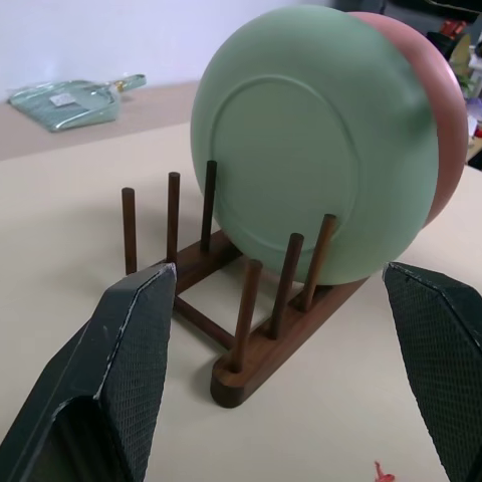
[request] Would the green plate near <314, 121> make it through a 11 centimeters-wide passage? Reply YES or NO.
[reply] NO.
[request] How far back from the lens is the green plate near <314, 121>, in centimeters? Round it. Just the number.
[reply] 23
